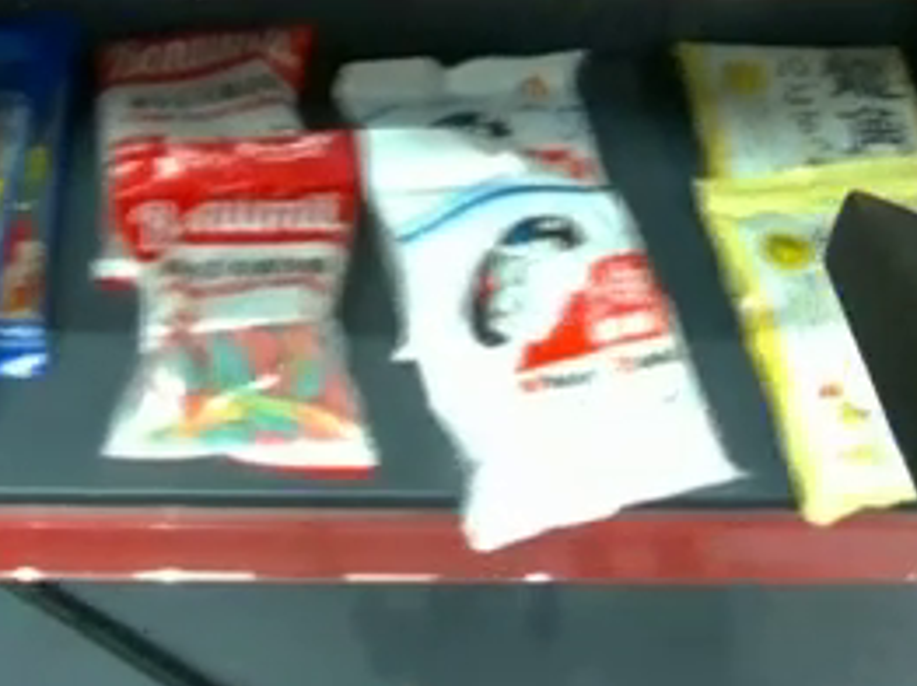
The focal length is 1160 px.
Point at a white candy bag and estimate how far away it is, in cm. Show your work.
Position in the image: (533, 309)
Opposite edges: (401, 318), (637, 240)
Apparent size = √((637 − 401)² + (318 − 240)²) = 249 px
Real size ≈ 11.8 cm
Depth = focal length × real size ÷ apparent size = 1160 × 11.8 ÷ 249 = 55.0 cm
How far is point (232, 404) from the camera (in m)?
0.550
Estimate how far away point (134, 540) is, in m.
0.541
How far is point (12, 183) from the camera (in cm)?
60.1
